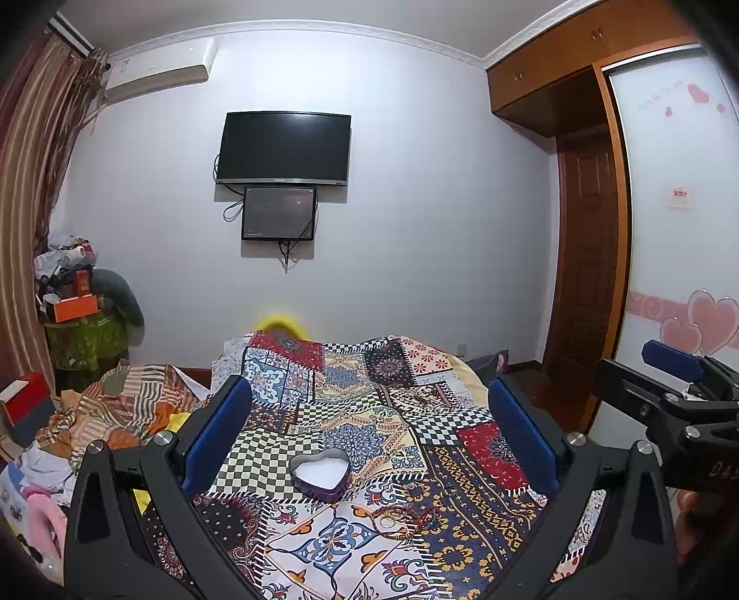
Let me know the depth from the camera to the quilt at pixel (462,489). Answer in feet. 1.0
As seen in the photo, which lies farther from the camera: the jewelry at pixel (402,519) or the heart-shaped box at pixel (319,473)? heart-shaped box
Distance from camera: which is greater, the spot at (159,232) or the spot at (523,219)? spot at (523,219)
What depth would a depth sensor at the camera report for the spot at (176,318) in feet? 4.6
